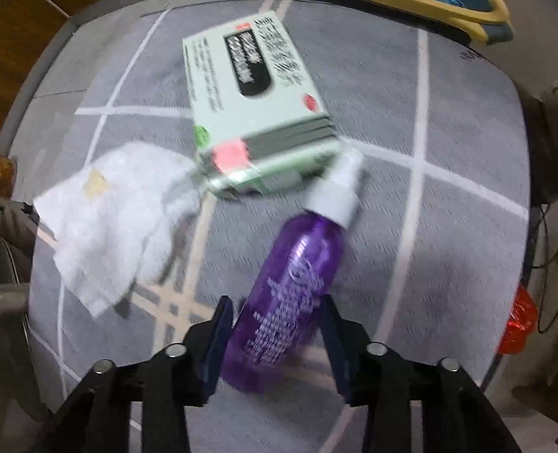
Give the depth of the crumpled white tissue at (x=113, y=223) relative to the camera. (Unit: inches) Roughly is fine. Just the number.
5
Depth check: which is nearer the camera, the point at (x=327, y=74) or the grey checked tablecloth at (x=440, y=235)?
grey checked tablecloth at (x=440, y=235)
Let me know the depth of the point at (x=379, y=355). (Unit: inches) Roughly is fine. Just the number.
3
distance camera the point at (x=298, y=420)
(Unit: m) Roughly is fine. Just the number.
0.12
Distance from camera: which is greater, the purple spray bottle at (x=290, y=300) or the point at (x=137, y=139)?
point at (x=137, y=139)
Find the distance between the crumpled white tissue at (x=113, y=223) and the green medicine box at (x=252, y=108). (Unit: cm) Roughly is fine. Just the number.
11
